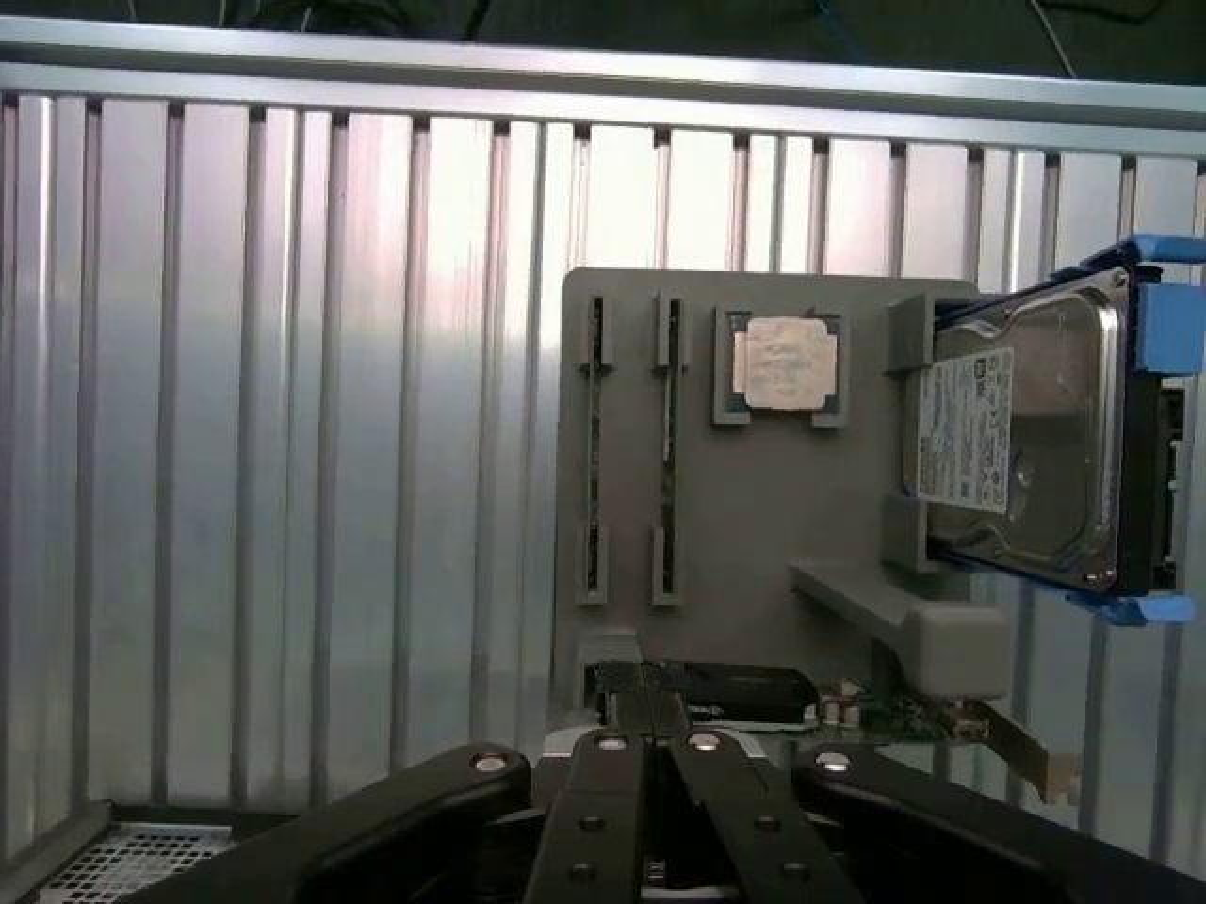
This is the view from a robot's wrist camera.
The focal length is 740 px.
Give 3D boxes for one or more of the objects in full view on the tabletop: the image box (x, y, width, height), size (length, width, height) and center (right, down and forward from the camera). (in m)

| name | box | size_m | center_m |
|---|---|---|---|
| gray plastic holder | [791, 561, 221, 140] | [0.033, 0.029, 0.145] | [0.108, 0.062, 0.301] |
| gray plastic holder | [886, 294, 51, 81] | [0.034, 0.009, 0.046] | [0.141, -0.054, 0.351] |
| gray plastic holder | [880, 493, 72, 81] | [0.033, 0.017, 0.045] | [0.145, 0.037, 0.352] |

